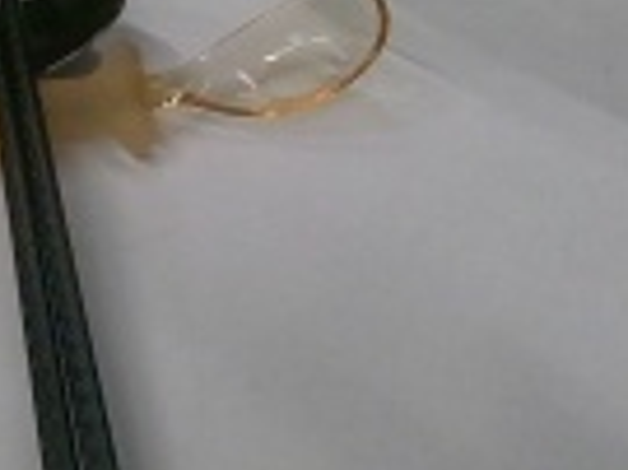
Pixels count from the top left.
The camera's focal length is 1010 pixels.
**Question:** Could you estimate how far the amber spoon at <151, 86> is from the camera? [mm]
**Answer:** 212

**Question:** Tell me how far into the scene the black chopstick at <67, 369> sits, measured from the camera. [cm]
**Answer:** 15.6

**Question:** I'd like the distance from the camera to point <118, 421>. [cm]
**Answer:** 16.4

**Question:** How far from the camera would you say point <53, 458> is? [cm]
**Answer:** 14.6

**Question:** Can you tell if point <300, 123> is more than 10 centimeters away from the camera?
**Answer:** yes

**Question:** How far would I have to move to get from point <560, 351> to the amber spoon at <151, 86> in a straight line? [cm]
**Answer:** 9.6

